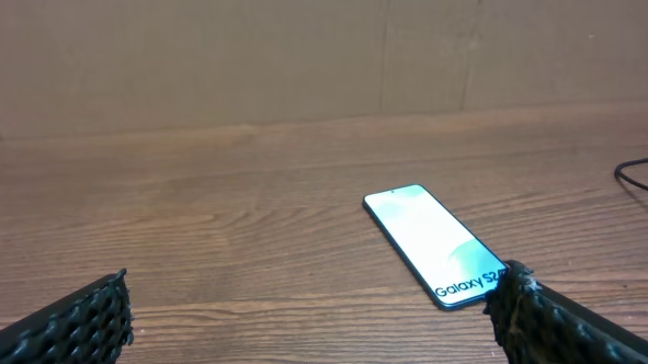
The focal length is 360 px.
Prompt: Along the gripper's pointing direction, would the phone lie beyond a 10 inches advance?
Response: nope

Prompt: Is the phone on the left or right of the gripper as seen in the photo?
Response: right

